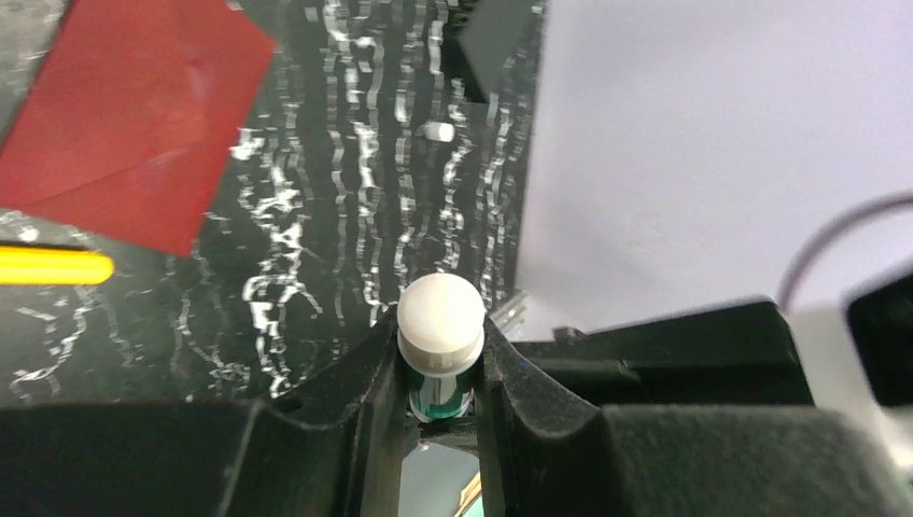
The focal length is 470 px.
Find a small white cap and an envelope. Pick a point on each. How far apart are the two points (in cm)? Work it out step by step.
Small white cap: at (441, 306), depth ≈ 9.4 cm
Envelope: at (122, 135), depth ≈ 26.3 cm
Offset in the image plane ≈ 20.2 cm
Depth offset = 26.3 − 9.4 = 16.9 cm
Total distance = √(offset in the image plane² + depth offset²) = √(20.2² + 16.9²) = 26.3 cm
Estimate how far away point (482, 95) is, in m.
0.56
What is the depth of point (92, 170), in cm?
25.5
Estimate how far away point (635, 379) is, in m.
0.16
